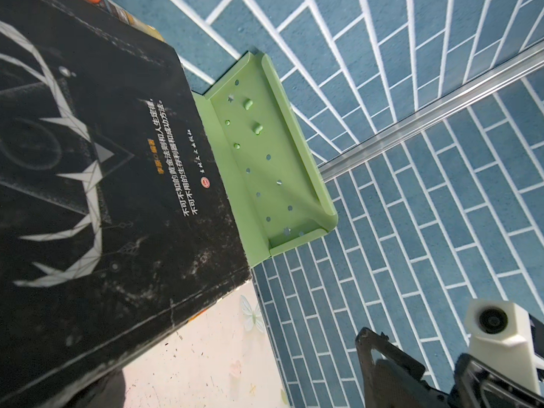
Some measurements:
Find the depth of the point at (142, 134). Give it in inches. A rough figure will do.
5in
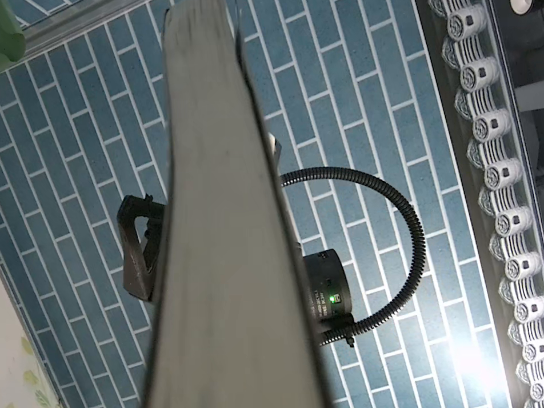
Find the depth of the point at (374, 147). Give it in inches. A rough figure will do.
28in
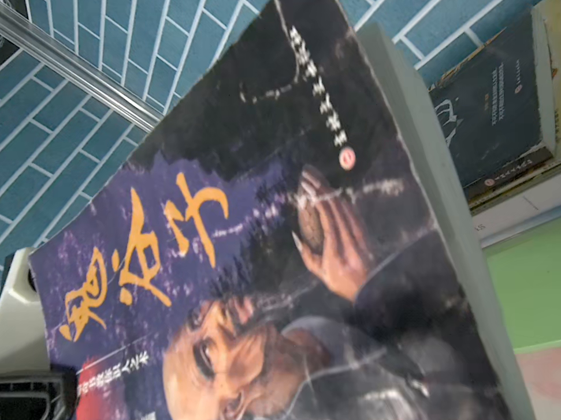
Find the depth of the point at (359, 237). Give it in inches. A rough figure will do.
4in
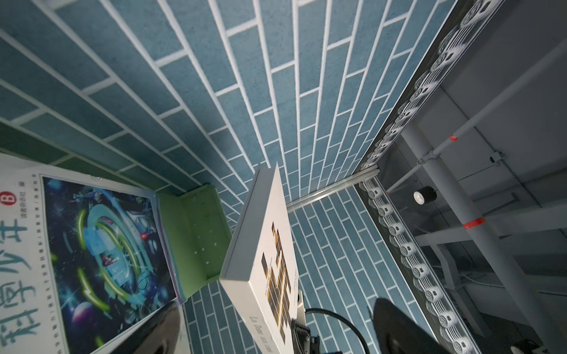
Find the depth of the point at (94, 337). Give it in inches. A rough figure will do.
7in
